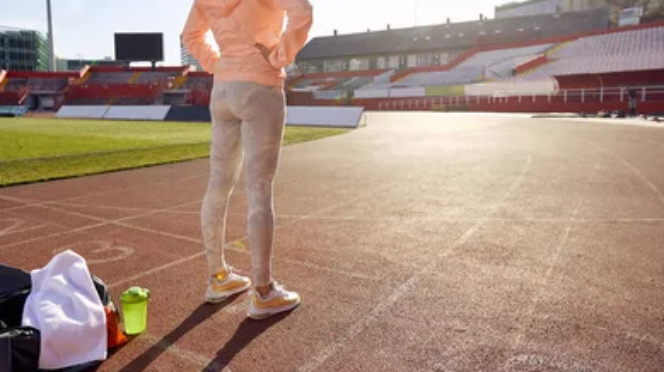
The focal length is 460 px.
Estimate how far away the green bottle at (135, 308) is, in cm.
287.7
